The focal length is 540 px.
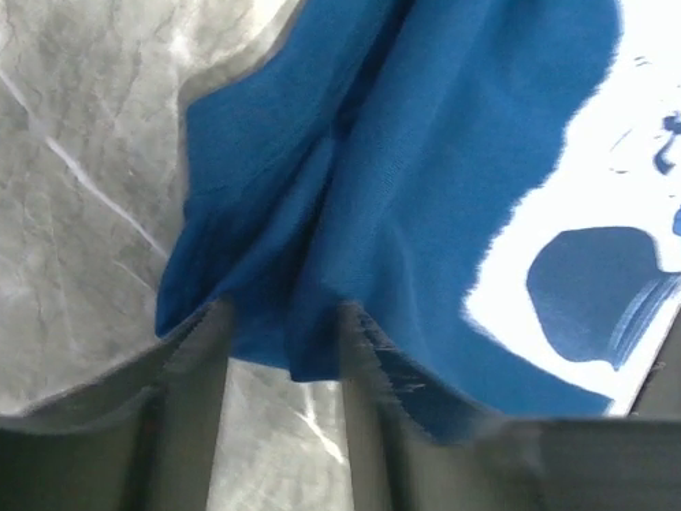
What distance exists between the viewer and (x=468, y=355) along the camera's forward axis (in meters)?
0.20

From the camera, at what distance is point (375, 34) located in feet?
0.53

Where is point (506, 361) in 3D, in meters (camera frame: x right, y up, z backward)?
(0.063, -0.040, -0.207)

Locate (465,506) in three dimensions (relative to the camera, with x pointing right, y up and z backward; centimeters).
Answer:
(1.0, -2.1, -4.5)

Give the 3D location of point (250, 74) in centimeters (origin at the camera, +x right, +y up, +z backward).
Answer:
(-2.5, 5.1, -14.8)

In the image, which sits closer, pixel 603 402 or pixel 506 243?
pixel 506 243

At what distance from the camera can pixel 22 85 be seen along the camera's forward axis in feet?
0.40

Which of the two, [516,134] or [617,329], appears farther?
[617,329]

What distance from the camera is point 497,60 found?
177 mm

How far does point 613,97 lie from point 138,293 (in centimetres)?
17.4

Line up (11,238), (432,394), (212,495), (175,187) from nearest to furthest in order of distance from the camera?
(432,394) < (11,238) < (175,187) < (212,495)

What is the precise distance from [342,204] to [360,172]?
0.035ft

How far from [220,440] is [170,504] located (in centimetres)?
8.9

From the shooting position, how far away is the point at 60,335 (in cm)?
13.8

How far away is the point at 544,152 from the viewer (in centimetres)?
18.9

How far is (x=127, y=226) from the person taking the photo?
14.1 centimetres

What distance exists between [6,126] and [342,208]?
0.291 ft

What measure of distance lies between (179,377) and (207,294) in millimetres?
64

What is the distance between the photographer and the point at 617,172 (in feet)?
0.66

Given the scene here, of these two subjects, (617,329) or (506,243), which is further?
(617,329)

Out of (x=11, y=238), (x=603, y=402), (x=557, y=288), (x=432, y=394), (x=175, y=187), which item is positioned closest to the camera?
(x=432, y=394)

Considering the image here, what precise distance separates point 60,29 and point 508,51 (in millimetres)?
134

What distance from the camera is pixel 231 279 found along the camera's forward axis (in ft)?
0.50
